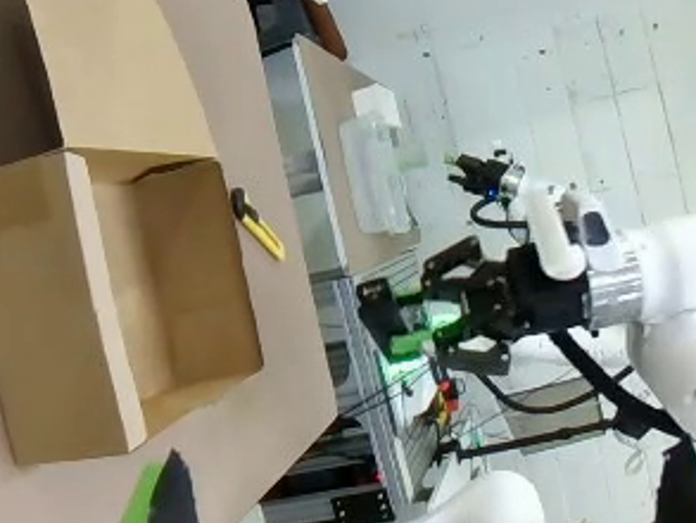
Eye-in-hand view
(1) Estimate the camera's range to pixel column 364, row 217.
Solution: 2.19 m
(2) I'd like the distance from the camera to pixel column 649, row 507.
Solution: 3.49 m
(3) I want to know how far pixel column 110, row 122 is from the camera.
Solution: 0.54 m
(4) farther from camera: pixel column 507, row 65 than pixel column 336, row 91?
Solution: yes
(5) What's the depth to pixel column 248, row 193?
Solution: 1.01 m
